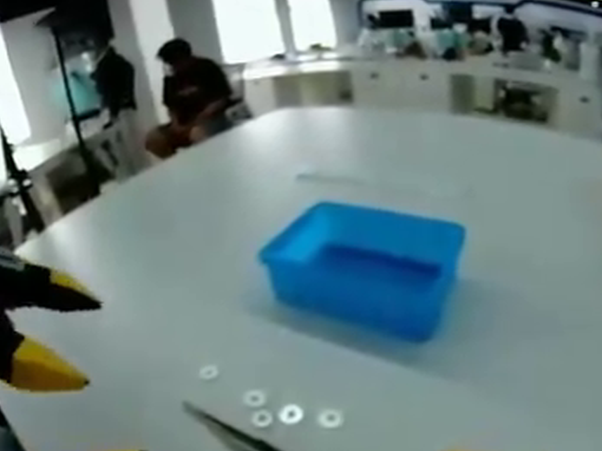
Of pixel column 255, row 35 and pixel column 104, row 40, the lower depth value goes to pixel column 104, row 40.
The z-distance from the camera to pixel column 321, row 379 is 0.9 ft.
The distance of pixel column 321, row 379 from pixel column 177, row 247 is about 1.0 ft.
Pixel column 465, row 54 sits 14.2 ft from the camera.
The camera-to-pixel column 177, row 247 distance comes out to 1.6 ft.
